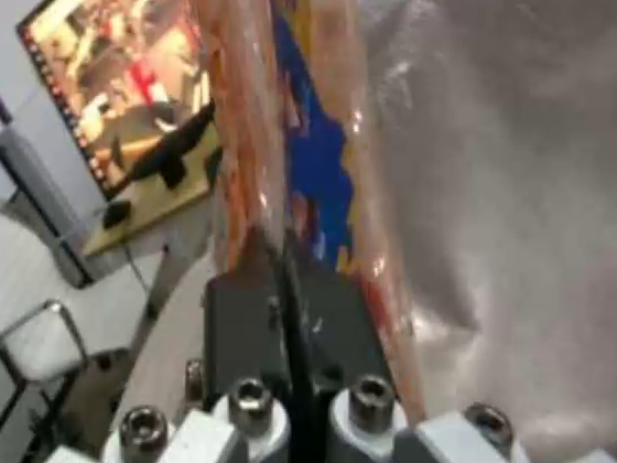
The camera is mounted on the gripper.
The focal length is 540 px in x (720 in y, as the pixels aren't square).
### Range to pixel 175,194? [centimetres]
136.6 cm

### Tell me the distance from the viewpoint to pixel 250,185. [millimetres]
140 mm

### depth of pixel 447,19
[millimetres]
356 mm

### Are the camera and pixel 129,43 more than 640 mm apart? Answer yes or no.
Yes

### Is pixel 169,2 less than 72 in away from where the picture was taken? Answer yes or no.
Yes

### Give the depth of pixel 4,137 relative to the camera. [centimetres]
291.0 cm

